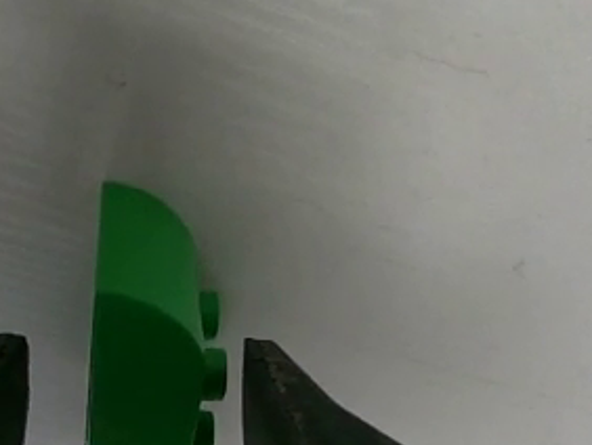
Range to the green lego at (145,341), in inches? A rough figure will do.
5 in
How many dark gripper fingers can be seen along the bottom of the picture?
Two fingers
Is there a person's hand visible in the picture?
No, there isn't.
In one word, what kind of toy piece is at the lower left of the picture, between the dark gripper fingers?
Lego
